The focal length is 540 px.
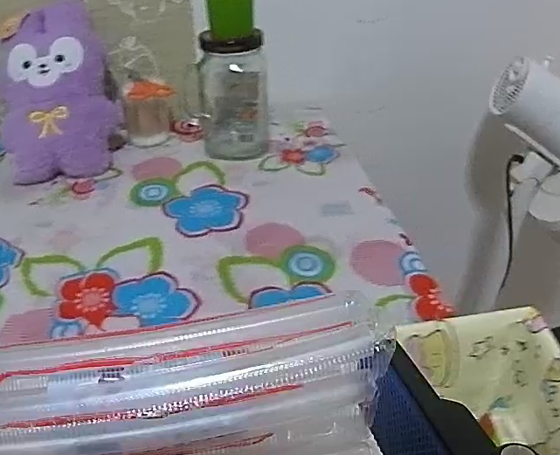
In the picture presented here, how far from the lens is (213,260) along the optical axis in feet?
1.524

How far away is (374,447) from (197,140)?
578 mm

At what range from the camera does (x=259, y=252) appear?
474 millimetres

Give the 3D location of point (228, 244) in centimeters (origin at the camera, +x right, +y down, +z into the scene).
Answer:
(-4.6, 1.6, 48.4)

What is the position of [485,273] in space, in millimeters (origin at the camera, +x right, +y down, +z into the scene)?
(418, 94, 1029)

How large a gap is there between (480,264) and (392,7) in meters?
0.538

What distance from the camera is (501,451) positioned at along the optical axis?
0.078 metres

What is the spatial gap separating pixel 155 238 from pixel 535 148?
534 mm

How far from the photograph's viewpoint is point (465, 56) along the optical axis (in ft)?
2.513

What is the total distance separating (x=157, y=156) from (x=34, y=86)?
0.551ft

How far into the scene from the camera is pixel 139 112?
2.034ft

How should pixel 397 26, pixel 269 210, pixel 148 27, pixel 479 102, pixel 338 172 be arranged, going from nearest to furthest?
pixel 269 210, pixel 338 172, pixel 148 27, pixel 397 26, pixel 479 102

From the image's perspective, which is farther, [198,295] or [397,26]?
[397,26]

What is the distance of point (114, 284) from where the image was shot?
0.434m

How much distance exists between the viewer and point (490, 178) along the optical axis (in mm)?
902

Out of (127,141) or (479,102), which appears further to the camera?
(479,102)

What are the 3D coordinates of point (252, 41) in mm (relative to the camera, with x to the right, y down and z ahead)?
(-24, -197, 551)

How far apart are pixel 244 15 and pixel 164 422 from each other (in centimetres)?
50.9

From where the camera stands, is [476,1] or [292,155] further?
[476,1]

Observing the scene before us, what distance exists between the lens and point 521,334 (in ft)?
0.885

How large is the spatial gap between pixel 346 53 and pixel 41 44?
0.408 m

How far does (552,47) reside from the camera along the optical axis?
0.788 meters

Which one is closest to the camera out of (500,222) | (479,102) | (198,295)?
(198,295)
